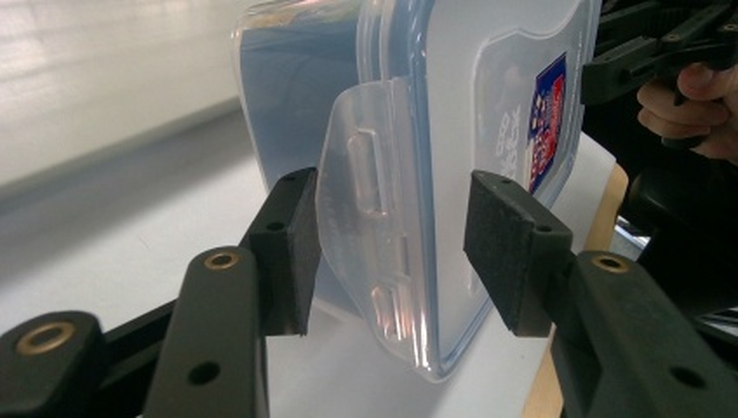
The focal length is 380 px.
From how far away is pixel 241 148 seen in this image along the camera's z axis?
25.9 cm

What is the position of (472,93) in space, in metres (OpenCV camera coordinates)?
(0.036, -0.040, 0.131)

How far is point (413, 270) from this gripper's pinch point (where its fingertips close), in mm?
26

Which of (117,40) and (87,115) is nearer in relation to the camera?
(87,115)

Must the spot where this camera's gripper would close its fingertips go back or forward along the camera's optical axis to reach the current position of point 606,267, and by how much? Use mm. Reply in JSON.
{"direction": "back", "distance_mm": 39}

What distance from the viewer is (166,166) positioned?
0.229m

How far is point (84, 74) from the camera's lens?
23.0cm

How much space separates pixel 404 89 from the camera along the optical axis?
0.098 metres

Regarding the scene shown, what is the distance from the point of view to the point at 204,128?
10.16 inches

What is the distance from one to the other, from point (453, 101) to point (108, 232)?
0.600ft

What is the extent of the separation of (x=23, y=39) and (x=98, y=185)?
112 mm

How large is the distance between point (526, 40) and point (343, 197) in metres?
0.111

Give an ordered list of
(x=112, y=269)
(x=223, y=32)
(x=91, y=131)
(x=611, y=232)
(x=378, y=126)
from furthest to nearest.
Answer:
(x=611, y=232) → (x=223, y=32) → (x=91, y=131) → (x=112, y=269) → (x=378, y=126)

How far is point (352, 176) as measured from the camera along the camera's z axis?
0.119 metres

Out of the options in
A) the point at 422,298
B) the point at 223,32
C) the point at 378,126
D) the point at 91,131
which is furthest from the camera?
the point at 223,32

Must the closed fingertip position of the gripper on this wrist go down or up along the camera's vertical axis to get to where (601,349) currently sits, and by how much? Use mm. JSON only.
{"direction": "down", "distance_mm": 20}

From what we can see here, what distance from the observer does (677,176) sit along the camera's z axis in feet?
1.258

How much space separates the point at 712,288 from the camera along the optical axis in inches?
14.18

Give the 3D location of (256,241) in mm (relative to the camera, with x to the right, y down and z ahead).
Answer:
(-24, 7, 81)

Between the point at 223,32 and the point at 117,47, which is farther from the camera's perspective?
the point at 223,32

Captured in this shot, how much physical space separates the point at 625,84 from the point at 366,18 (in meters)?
0.175

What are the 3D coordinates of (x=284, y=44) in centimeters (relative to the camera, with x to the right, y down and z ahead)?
(-2.7, -5.3, 12.1)

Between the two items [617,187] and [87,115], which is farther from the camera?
[617,187]

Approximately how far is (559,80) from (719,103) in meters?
0.119

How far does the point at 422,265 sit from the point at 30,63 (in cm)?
25.8

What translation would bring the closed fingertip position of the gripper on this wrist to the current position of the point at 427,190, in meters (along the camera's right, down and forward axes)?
(0.007, -0.007, 0.001)

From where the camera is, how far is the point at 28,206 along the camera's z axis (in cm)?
18.6
